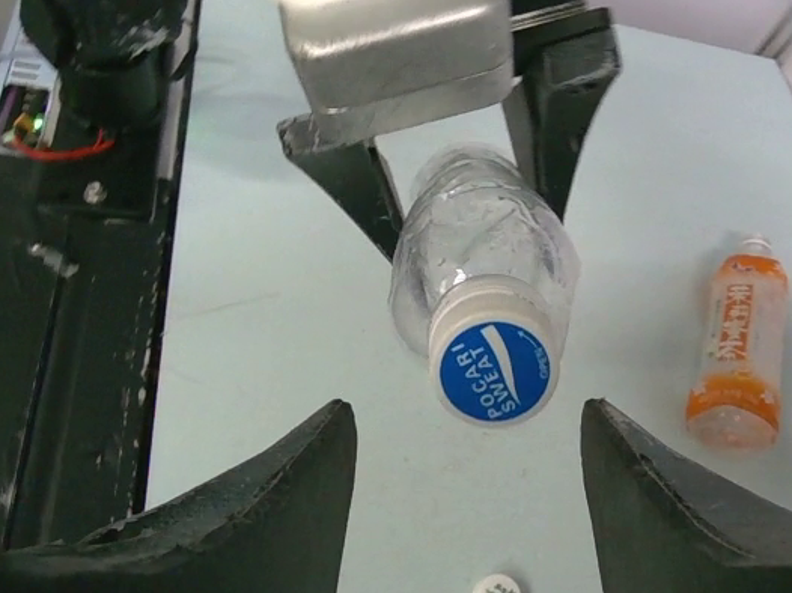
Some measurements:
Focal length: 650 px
- Which side is the white cap at (493, 342) on compared to the orange bottle in the image, right or left? Answer in JSON.
- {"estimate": "left"}
- What is the depth of the white cap at (493, 342) relative to the orange bottle, as seen from the camera: farther or closer? Answer in JSON.
- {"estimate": "closer"}
